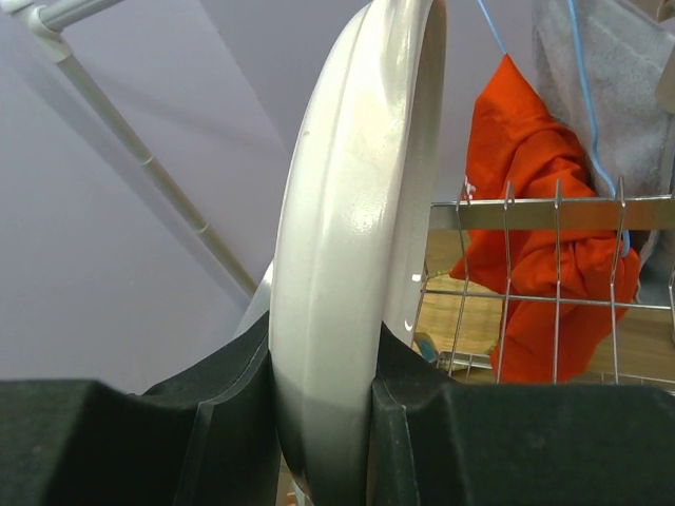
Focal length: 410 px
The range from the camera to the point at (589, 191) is 32.1 centimetres.
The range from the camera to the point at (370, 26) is 8.6 centimetres.
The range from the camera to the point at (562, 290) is 34.2 centimetres.
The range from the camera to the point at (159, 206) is 62.2 centimetres.
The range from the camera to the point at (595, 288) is 32.3 centimetres.
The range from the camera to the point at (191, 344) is 70.2 centimetres.
